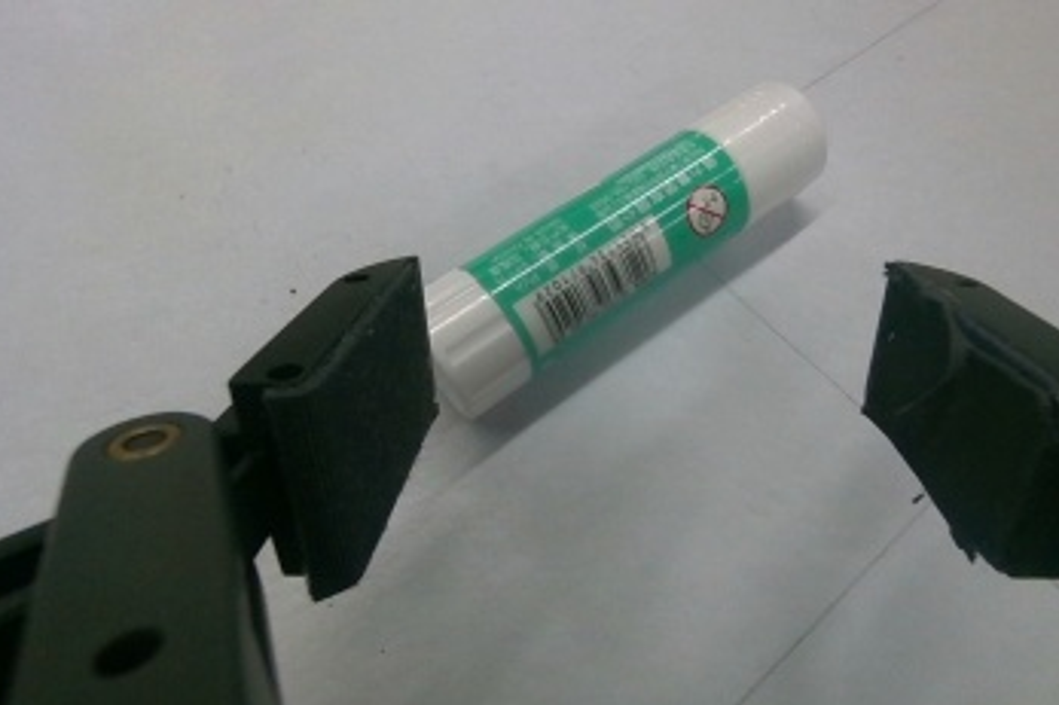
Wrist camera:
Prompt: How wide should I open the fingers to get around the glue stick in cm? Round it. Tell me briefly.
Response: Just about 2 cm.

